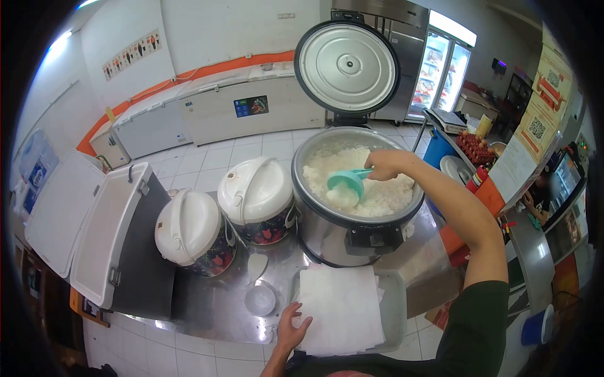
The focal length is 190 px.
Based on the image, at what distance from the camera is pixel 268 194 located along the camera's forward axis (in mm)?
604

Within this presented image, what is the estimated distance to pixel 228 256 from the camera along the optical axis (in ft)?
1.968

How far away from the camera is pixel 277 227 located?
60.5 cm

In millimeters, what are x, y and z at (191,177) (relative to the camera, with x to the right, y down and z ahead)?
(-1411, -262, 2082)

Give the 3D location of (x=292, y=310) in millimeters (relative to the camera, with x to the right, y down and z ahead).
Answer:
(-35, 296, 451)

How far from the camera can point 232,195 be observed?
55.4 centimetres

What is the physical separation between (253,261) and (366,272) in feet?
1.325

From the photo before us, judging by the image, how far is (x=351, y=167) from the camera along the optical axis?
2.109ft

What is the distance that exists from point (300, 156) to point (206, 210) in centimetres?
31.7

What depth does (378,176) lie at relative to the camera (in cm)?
38.2

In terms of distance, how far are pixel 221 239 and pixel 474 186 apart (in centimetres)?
140.7

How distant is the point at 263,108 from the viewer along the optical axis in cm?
223.2

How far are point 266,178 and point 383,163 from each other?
14.68 inches

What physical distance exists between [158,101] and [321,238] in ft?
10.169

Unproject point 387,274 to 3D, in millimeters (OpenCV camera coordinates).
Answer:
(297, 275, 619)

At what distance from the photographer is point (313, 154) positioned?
58.9 cm

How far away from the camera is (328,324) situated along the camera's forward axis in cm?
50.8
